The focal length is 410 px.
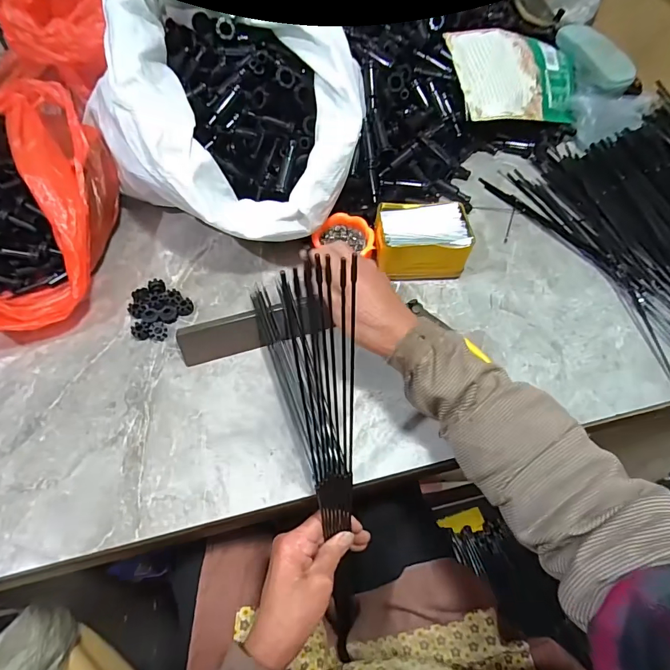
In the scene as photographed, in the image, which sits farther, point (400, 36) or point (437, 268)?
point (400, 36)

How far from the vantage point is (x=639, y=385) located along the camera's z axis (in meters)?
0.460

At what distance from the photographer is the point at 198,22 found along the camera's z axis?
1.873 ft

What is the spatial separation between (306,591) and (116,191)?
50.9cm

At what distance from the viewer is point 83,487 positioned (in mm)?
368

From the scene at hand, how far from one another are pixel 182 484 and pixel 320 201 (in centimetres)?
32.3

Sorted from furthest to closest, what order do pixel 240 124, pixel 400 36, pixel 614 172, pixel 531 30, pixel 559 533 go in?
1. pixel 531 30
2. pixel 400 36
3. pixel 614 172
4. pixel 240 124
5. pixel 559 533

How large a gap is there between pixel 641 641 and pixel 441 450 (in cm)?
18.9

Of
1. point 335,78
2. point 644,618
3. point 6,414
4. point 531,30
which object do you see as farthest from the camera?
point 531,30

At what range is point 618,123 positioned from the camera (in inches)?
27.42

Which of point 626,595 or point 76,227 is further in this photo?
point 76,227

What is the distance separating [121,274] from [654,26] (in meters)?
0.967

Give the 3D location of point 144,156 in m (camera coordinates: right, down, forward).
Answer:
(-0.203, -0.191, 0.434)

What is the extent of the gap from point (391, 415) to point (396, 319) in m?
0.111

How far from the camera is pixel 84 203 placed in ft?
1.475

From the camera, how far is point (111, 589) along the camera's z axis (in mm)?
957

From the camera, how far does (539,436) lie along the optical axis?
1.044ft

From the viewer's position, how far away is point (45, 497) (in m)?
0.362

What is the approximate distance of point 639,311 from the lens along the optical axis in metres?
0.508

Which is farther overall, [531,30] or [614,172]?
[531,30]

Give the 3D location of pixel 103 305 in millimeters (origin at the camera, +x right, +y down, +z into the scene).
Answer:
(-269, -34, 472)

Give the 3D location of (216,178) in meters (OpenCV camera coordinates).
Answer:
(-0.134, -0.177, 0.457)

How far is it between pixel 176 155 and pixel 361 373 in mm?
304
